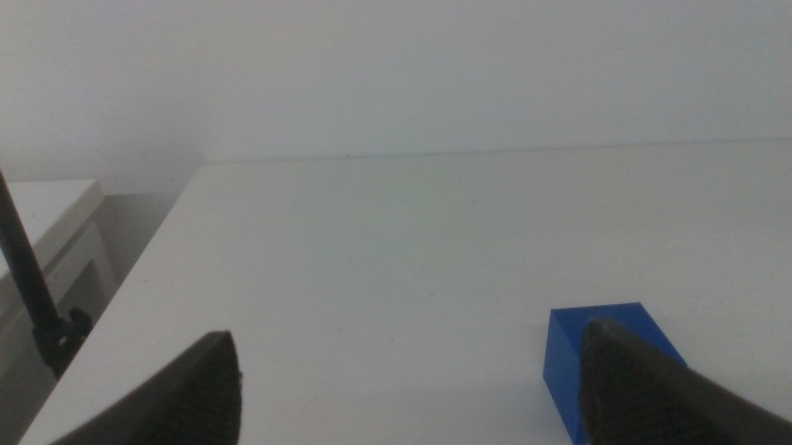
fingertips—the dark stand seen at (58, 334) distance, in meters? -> Measured at the fingertips, my distance to the dark stand seen at (58, 334) is 0.424 m.
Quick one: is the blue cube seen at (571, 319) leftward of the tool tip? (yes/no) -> No.
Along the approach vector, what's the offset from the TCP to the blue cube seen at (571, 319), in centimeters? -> The blue cube seen at (571, 319) lies ahead of the gripper tips, along the gripper axis, by 16.2 cm.
